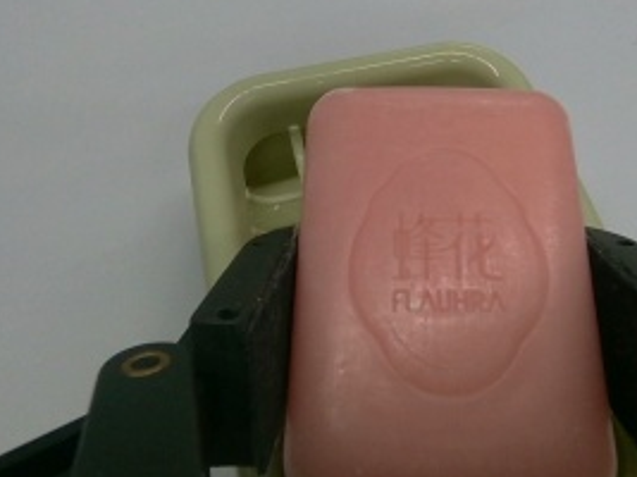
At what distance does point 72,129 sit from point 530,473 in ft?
0.50

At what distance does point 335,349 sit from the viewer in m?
0.08

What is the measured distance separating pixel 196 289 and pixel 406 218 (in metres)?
0.07

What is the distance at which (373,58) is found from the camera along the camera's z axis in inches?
5.04

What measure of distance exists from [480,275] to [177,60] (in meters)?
0.13

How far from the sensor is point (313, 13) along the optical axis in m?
0.18

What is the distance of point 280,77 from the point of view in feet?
0.41

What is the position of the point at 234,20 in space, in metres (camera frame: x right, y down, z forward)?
(-0.027, -0.073, 0.176)

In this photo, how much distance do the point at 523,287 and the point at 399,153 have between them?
0.03m

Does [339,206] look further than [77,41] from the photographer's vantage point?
No

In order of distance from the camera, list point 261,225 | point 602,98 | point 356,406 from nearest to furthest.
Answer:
point 356,406 < point 261,225 < point 602,98

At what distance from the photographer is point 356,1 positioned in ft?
0.58

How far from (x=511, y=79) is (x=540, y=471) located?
0.09 m

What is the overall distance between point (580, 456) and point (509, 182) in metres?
0.04

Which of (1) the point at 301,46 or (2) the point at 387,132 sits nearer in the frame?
(2) the point at 387,132

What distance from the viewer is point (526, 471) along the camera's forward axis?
69 mm

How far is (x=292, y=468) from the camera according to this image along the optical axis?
0.07 meters

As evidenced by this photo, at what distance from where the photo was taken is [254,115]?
0.13m

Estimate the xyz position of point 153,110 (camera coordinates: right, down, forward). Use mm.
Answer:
(-49, -39, 163)

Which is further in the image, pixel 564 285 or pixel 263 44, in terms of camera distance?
pixel 263 44

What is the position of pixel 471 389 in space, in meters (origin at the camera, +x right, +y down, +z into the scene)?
(0.022, 0.022, 0.072)

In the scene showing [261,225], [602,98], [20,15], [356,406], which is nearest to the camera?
[356,406]

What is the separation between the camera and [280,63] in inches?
6.60
